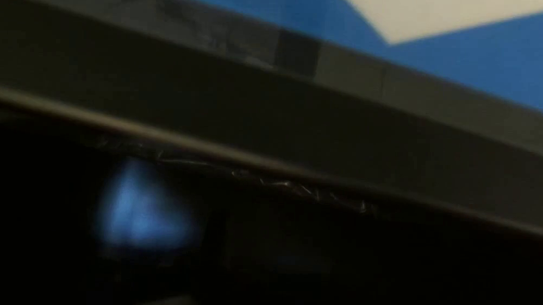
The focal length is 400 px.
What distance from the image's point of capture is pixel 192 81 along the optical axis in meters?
0.081

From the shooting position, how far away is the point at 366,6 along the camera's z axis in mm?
91

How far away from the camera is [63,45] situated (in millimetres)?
77

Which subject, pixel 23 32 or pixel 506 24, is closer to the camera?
pixel 23 32

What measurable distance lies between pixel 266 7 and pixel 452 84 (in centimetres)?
4.8

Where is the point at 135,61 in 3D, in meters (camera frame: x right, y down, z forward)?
(-0.027, -0.018, 0.080)

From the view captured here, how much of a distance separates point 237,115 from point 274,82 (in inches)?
0.44

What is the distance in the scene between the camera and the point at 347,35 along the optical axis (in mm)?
94

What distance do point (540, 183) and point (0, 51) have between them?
11.8 centimetres

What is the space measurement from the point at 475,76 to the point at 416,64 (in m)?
0.015

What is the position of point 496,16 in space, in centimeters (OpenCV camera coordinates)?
(5.2, -3.2, 9.5)

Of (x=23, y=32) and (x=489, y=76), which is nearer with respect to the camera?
(x=23, y=32)

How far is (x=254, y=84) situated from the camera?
0.276 ft

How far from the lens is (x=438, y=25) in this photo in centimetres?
9.4

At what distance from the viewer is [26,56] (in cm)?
7.5

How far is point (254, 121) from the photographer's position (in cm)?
8.2

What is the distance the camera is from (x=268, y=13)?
91mm

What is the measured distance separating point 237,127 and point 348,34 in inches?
1.40

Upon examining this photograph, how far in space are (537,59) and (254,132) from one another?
74mm

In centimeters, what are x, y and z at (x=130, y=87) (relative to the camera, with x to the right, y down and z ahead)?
(-2.8, -1.3, 7.8)
